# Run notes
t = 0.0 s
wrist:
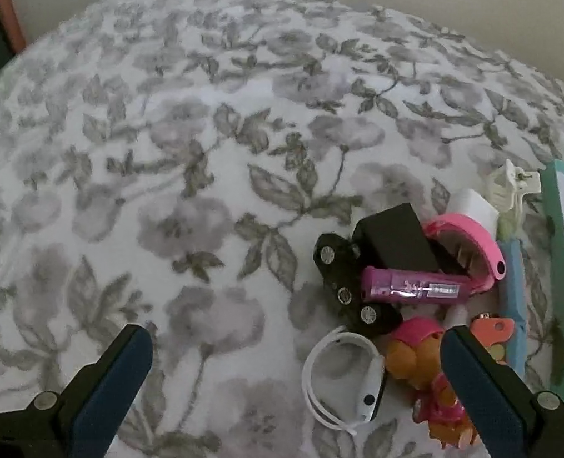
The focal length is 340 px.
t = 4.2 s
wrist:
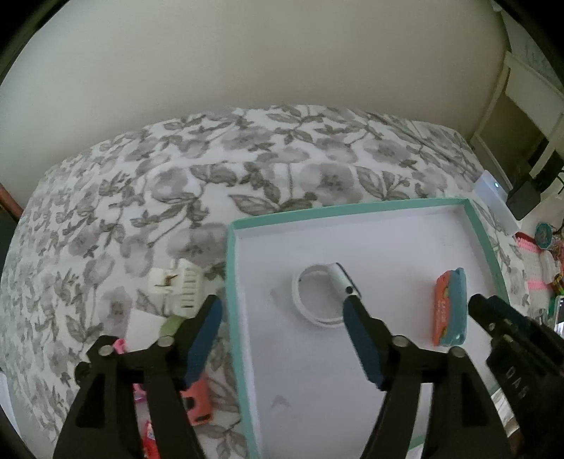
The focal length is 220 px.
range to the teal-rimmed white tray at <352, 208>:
0.20 m.
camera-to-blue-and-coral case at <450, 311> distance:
0.14 m.
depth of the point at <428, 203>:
0.20 m.
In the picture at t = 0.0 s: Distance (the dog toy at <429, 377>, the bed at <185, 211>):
0.21 m.
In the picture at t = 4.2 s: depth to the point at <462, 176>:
0.26 m.
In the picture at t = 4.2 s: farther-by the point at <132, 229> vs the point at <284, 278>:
0.04 m.
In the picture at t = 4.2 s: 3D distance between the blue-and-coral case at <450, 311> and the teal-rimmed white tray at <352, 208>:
0.14 m.
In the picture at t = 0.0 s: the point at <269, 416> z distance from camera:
0.18 m.
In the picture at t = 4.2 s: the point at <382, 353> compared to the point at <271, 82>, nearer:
The point at <382, 353>.
